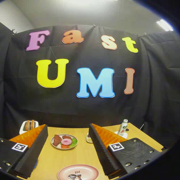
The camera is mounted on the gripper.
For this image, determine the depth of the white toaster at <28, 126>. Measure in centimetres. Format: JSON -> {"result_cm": 38.4}
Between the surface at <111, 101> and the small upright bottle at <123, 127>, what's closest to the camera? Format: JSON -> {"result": "small upright bottle at <123, 127>"}
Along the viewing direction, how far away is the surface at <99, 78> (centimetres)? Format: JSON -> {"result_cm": 80.3}
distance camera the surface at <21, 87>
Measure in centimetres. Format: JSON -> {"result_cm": 63.3}
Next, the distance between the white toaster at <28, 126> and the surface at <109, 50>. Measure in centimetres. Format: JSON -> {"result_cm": 101.7}
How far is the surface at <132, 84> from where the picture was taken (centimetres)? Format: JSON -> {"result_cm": 91.1}
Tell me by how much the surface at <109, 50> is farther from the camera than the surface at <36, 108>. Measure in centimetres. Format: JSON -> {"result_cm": 11.2}
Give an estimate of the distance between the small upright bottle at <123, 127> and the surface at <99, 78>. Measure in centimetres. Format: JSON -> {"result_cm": 54.0}
